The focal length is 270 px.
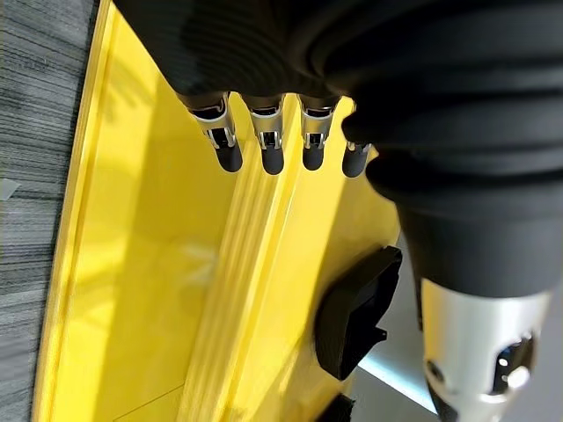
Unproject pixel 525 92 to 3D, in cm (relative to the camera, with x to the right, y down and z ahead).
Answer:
(3.7, -2.1, 4.2)

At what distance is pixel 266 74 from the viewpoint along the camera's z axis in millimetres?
77

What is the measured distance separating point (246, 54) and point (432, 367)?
0.316ft

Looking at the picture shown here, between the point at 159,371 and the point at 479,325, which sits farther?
the point at 159,371

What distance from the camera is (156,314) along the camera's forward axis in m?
0.576

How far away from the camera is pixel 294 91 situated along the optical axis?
8.6 centimetres

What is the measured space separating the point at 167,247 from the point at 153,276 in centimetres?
6.2

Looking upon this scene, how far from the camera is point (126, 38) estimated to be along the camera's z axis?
40.6cm

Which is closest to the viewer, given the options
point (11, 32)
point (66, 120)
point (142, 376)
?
point (11, 32)

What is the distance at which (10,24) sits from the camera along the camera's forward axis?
41.6 cm

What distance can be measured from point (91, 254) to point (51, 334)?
0.135 metres

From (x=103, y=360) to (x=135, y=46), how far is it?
1.767 feet

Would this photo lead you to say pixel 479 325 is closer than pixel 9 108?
Yes

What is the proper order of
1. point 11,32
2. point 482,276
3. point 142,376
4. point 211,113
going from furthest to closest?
point 142,376 → point 11,32 → point 211,113 → point 482,276

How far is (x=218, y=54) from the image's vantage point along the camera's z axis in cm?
7.2

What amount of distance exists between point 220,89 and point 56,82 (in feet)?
1.962

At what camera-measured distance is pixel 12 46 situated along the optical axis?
0.426m

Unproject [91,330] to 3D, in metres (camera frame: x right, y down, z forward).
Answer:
(-0.336, 0.176, 0.473)

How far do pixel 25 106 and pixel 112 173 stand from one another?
0.667ft

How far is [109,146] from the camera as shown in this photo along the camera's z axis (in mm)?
424

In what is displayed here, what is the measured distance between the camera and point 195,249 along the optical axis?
620 millimetres

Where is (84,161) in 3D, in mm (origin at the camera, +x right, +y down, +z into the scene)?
(-295, -96, 401)
